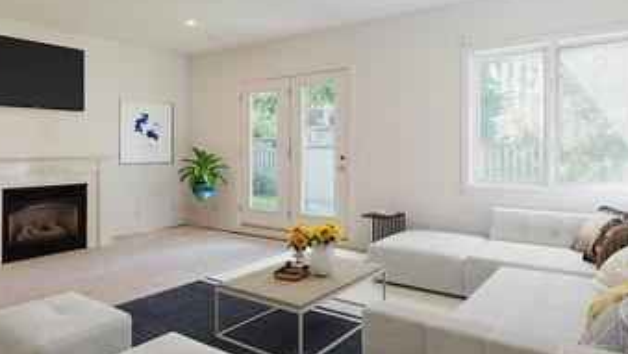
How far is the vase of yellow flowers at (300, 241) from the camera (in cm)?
307.0
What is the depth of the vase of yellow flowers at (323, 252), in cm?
306.8
